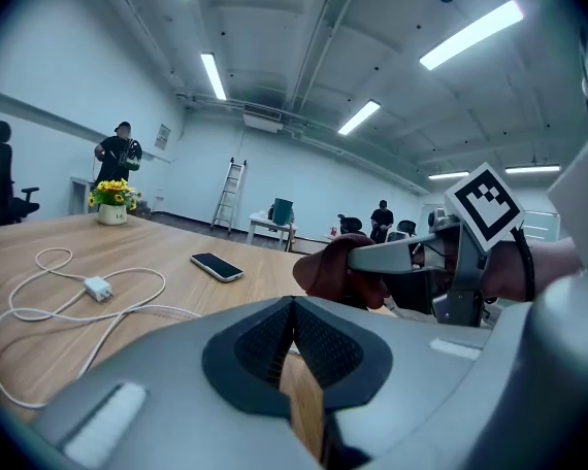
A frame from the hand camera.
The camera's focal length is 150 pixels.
[request] Estimate the depth separation of the point at (x=271, y=161) relative to the cloth seen at (x=327, y=267). Measure in metres.
[reply] 3.58 meters
[request] Is distance camera to the point at (x=307, y=207) smaller than 5 meters?
[reply] yes
[request] Using depth, how far is the point at (x=230, y=173) from the point at (x=306, y=150)? Measure in metres.
[reply] 2.13 meters
[request] Range to the point at (x=306, y=150)? Measure in metres.
[reply] 3.87 meters
[request] Could you estimate how far the point at (x=230, y=173) is from the camera? Measure in metres.
[reply] 3.62 meters
[request] What's the distance to the point at (x=202, y=196) from the camera position? Measure in metres.
[reply] 3.58 meters
[request] For this image, determine the depth of the point at (x=202, y=153). Measure in metres.
[reply] 3.38 meters
